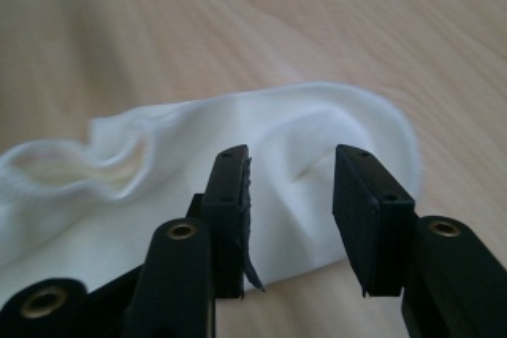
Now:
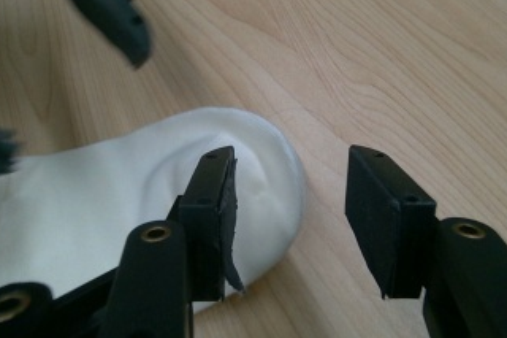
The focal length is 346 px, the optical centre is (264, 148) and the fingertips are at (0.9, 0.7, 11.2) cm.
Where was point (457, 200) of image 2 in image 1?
[484, 211]
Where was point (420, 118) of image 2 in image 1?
[450, 125]
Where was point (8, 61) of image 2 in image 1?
[28, 45]
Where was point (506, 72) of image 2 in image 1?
out of view
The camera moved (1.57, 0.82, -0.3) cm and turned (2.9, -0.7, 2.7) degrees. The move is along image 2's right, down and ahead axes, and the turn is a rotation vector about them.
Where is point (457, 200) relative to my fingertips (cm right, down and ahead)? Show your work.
Match in image 1: (484, 211)
Lens distortion: small
Corrected for the turn = (484, 211) rotated by (-2.9, 0.7, -2.7) degrees = (495, 219)
Parallax in x = 495 - 457 = 38 px
Pixels from centre = 495 - 264 = 231 px
Depth = (focal length × move right - pixels from centre × move ahead) / parallax = (346 × 1.57 - 231 × (-0.3)) / 38 = (543.22 - (-69.3)) / 38 = 612.52 / 38 = 16.1 cm
Right of the camera = (x - centre x) × depth / focal length = (457 - 264) × 16.1 / 346 = 9.0 cm
Down from the camera = (y - centre y) × depth / focal length = (200 - 148) × 16.1 / 346 = 2.4 cm
Offset = (right, down, depth) - fingertips = (9.0, 2.4, 16.1) - (0.9, 0.7, 11.2) = (8.1, 1.7, 4.9) cm
Would the fingertips close on that exact spot? no
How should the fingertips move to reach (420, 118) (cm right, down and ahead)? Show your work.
Match in image 1: (450, 125)
Lens distortion: small
Corrected for the turn = (450, 125) rotated by (-2.9, 0.7, -2.7) degrees = (454, 134)
Parallax in x = 454 - 420 = 34 px
Pixels from centre = 454 - 264 = 190 px
Depth = (focal length × move right - pixels from centre × move ahead) / parallax = (346 × 1.57 - 190 × (-0.3)) / 34 = (543.22 - (-57)) / 34 = 600.22 / 34 = 17.7 cm
Right of the camera = (x - centre x) × depth / focal length = (420 - 264) × 17.7 / 346 = 8.0 cm
Down from the camera = (y - centre y) × depth / focal length = (118 - 148) × 17.7 / 346 = -1.5 cm
Offset = (right, down, depth) - fingertips = (8.0, -1.5, 17.7) - (0.9, 0.7, 11.2) = (7.1, -2.2, 6.5) cm
Would the fingertips close on that exact spot? no
